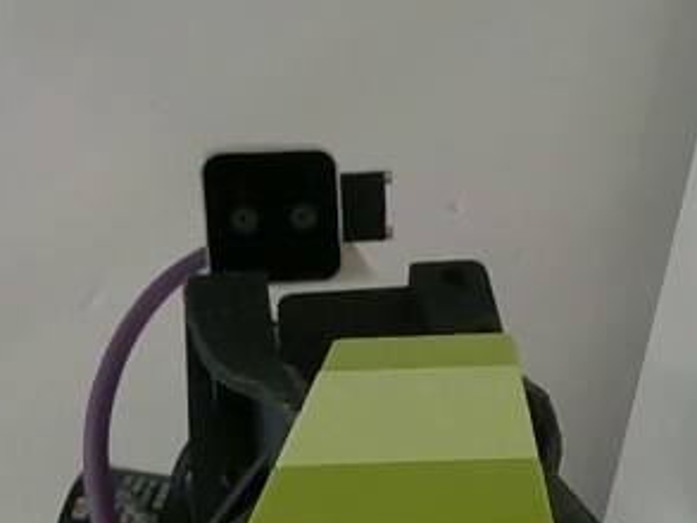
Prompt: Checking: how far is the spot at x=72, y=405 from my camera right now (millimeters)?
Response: 792 millimetres

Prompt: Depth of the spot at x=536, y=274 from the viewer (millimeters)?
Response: 790 millimetres

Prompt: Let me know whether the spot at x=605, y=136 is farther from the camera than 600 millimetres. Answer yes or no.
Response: yes

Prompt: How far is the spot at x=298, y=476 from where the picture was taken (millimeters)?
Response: 107 millimetres

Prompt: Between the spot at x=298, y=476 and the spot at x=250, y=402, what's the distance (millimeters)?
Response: 127 millimetres

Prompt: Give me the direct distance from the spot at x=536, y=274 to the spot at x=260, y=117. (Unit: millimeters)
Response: 259 millimetres

